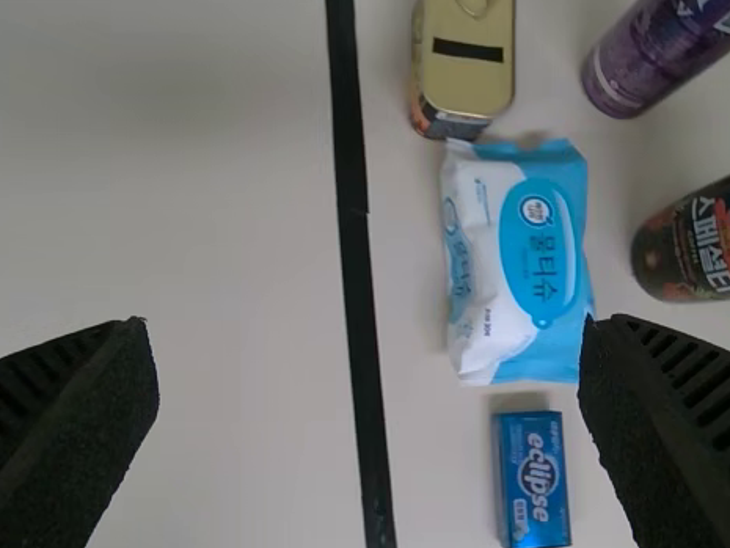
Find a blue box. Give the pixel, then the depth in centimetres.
(534, 479), 34.7 cm
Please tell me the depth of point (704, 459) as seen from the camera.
7.2 cm
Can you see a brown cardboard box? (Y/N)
N
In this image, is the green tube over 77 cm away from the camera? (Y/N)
The camera can't see the green tube from here.
